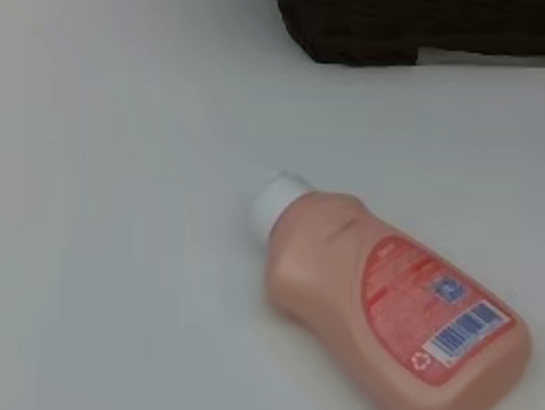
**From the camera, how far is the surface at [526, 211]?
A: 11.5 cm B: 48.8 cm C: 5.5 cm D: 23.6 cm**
B

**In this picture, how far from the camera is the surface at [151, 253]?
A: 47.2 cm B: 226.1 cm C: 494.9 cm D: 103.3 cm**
A

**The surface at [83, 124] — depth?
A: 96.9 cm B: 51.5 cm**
B

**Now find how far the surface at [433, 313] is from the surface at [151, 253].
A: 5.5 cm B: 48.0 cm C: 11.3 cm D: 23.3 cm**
C

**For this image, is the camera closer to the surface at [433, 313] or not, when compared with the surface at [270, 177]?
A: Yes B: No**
A

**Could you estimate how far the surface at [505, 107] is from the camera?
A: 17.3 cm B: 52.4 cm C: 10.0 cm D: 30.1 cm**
B

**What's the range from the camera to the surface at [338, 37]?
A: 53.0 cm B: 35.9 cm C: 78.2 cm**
A

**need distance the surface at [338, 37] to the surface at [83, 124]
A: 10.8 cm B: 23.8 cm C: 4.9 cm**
A

